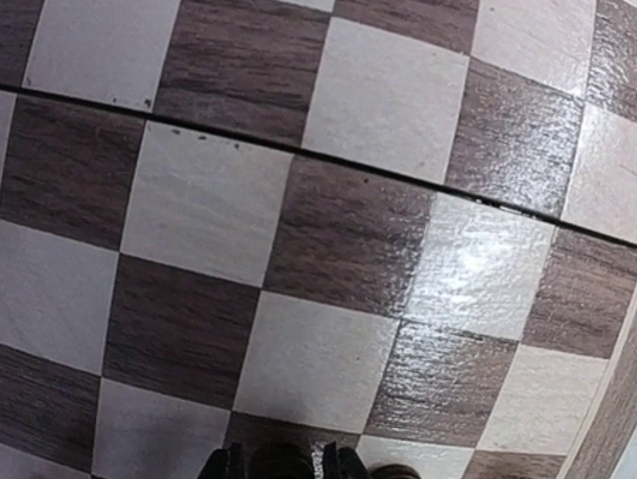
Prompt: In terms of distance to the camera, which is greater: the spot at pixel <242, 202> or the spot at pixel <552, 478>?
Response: the spot at pixel <552, 478>

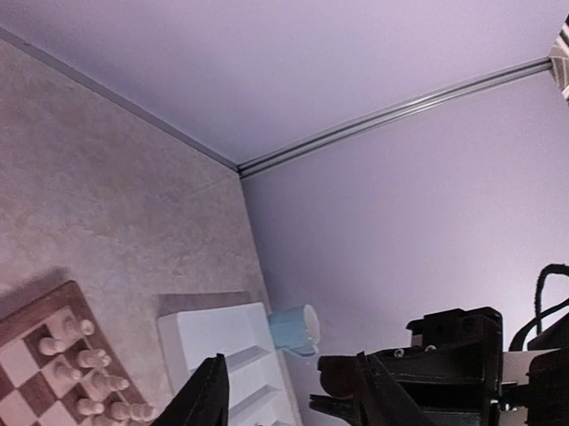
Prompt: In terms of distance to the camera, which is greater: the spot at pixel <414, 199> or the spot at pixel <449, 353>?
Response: the spot at pixel <414, 199>

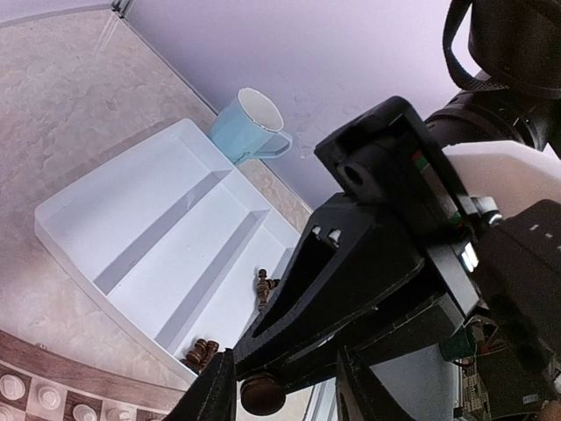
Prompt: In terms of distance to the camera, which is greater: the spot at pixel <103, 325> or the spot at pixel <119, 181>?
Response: the spot at pixel <119, 181>

